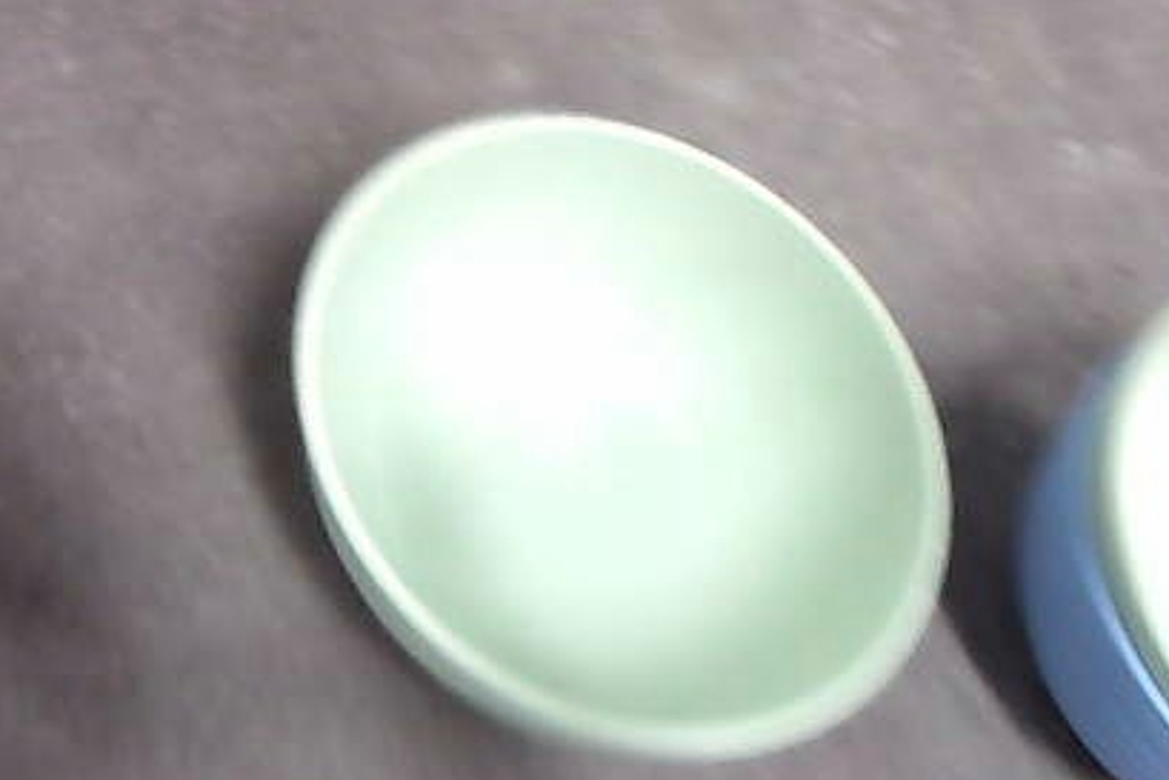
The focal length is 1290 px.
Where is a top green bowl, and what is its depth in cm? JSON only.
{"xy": [621, 424], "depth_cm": 31.2}
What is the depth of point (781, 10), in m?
0.406
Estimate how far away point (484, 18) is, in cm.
35.5
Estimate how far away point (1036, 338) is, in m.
0.399
